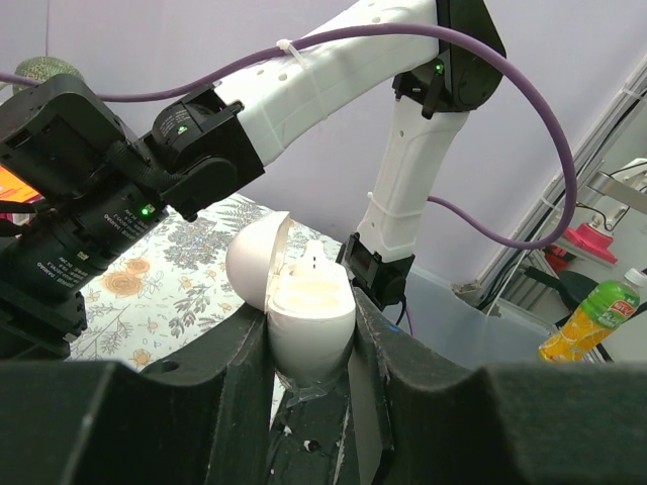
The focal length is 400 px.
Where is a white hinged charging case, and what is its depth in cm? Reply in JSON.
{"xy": [304, 295], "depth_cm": 10.4}
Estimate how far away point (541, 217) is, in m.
0.73
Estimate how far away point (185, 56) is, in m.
0.77
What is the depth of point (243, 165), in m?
0.30
